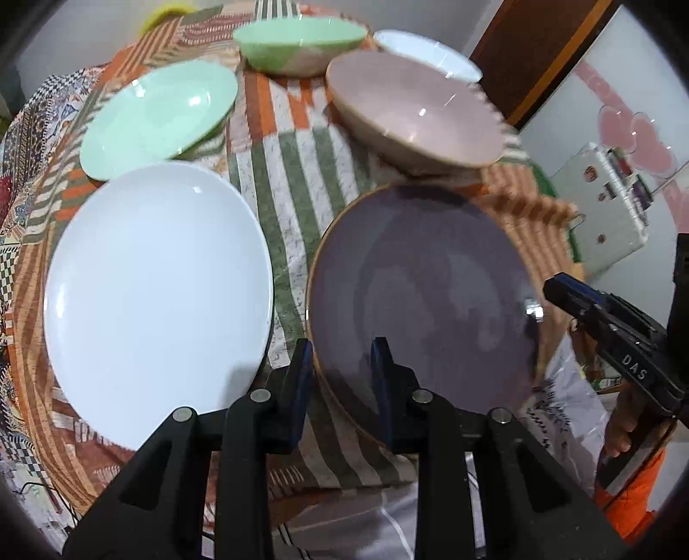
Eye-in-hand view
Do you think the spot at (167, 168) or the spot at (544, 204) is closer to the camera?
the spot at (167, 168)
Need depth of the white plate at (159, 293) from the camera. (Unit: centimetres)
14.0 cm
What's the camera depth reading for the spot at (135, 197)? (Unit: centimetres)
14.1 cm
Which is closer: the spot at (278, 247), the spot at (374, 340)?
the spot at (374, 340)
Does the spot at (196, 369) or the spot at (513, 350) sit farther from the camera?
the spot at (513, 350)
